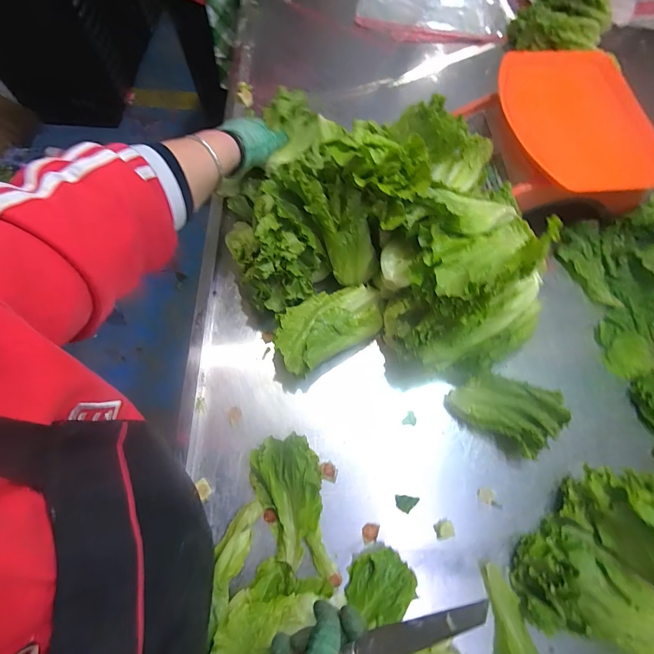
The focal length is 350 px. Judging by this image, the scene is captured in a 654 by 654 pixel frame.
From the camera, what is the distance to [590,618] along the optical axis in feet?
1.259

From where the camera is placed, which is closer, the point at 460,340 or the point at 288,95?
the point at 460,340

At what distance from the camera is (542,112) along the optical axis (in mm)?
576

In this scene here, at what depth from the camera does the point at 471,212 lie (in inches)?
17.62

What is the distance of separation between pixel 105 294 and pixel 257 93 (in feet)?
3.048

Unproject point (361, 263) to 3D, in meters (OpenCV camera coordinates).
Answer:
(0.048, -0.090, 0.497)

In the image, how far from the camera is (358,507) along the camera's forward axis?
1.444 ft

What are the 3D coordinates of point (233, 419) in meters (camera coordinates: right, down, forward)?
(-0.123, 0.122, 0.461)

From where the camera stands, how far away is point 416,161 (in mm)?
398

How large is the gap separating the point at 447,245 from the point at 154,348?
123.1 cm

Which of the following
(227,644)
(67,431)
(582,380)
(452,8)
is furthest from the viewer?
(452,8)

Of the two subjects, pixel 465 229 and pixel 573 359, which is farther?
pixel 573 359

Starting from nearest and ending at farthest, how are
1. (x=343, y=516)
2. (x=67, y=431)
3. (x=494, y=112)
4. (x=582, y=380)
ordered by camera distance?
(x=67, y=431), (x=343, y=516), (x=582, y=380), (x=494, y=112)

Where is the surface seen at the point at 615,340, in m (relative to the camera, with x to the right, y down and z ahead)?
(0.445, 0.021, 0.543)

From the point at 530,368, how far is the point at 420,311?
227mm

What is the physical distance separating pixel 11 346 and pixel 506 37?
1.125 metres

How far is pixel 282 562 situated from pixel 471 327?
1.153 feet

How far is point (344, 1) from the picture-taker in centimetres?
94.1

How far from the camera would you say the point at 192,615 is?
0.258m

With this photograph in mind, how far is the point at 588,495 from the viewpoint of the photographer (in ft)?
1.363

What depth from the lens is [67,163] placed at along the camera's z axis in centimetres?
27.2

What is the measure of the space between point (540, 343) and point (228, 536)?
52.0 centimetres

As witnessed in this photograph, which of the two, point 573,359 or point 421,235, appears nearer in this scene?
point 421,235
